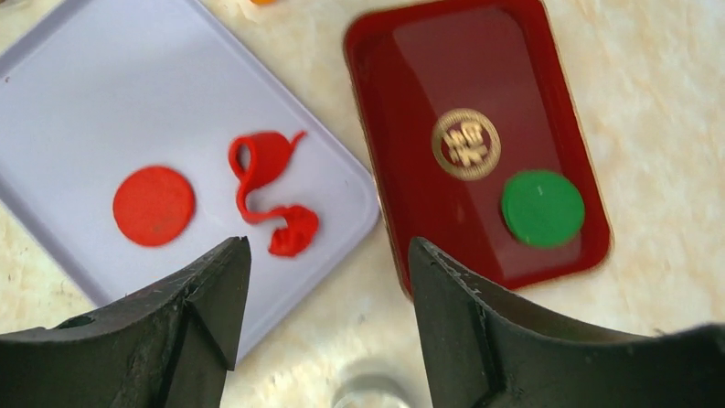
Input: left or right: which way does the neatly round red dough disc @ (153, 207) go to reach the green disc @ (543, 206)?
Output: right
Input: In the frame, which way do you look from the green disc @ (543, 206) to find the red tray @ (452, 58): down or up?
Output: up
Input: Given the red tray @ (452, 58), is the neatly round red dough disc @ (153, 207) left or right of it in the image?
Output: left
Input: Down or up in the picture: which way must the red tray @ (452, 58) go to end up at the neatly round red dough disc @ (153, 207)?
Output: down
